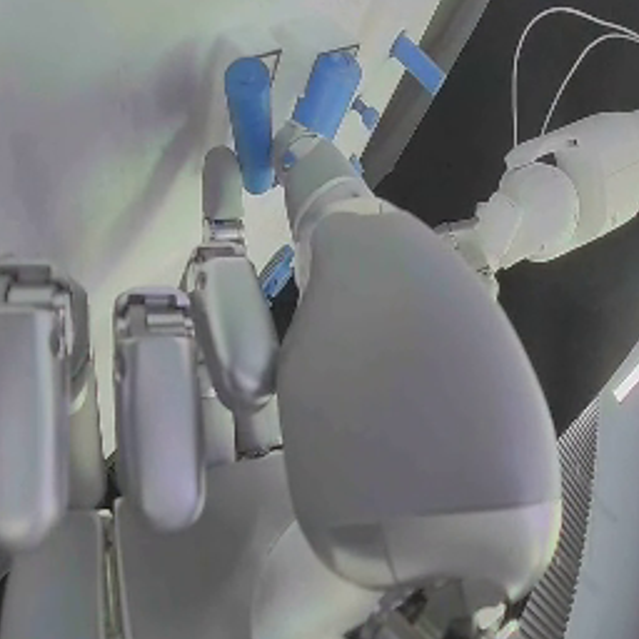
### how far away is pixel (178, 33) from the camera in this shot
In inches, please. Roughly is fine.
3 inches

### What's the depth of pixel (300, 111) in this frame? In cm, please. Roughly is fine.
13 centimeters

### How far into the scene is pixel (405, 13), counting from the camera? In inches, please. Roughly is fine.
8 inches

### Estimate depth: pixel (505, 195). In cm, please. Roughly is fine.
32 centimeters

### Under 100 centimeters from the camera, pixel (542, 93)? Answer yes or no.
Yes

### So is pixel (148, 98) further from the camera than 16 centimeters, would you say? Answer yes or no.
No

